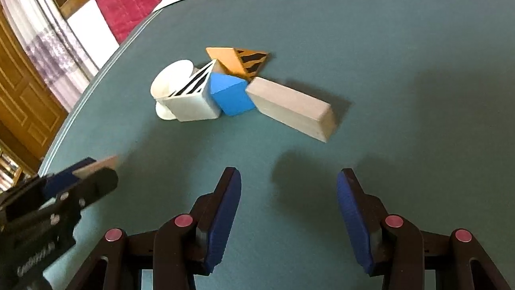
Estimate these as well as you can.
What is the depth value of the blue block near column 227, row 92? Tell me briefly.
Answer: I'd estimate 17.5 cm.
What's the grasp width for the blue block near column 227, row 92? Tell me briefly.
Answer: 2.7 cm or so.
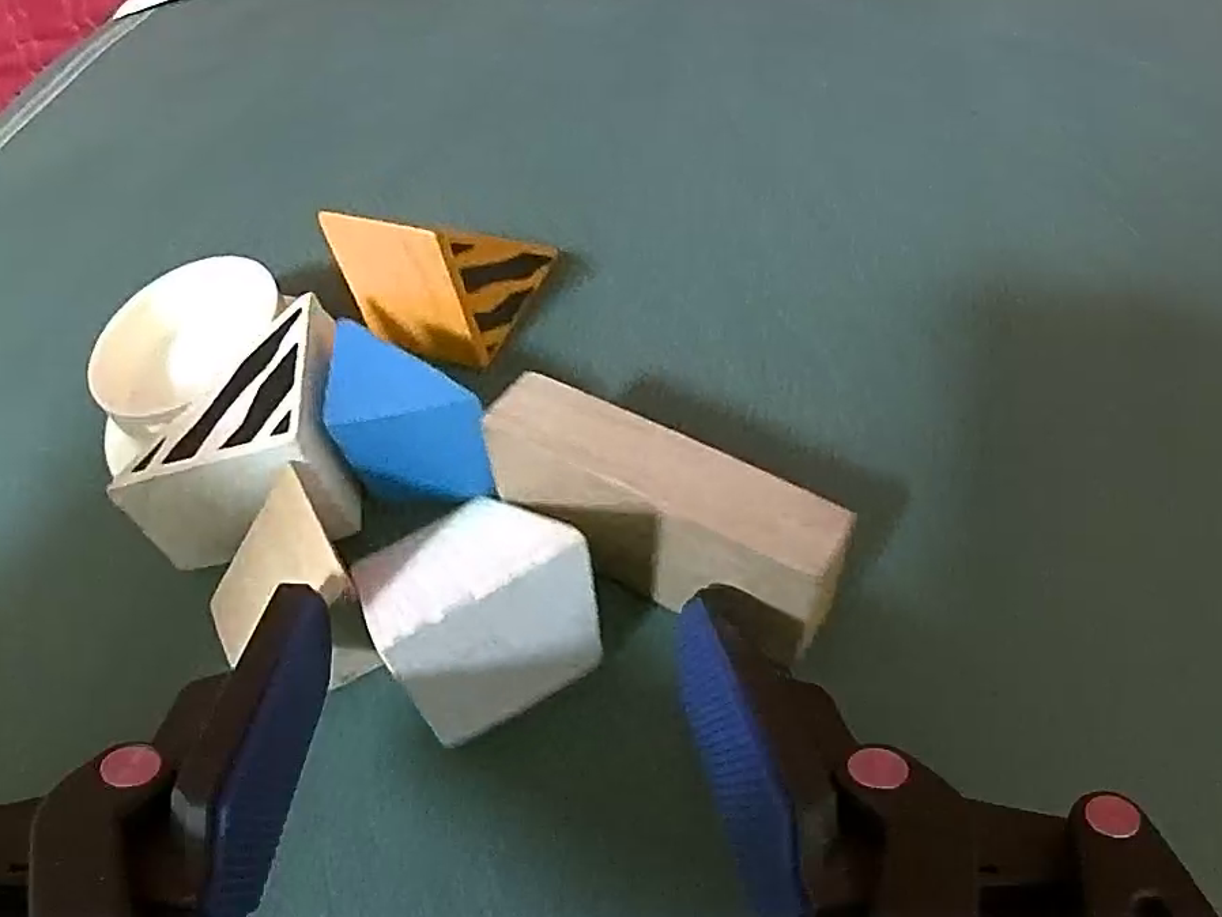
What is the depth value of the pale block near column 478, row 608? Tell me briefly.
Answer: I'd estimate 10.9 cm.
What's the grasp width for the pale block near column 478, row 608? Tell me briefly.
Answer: 3.1 cm or so.
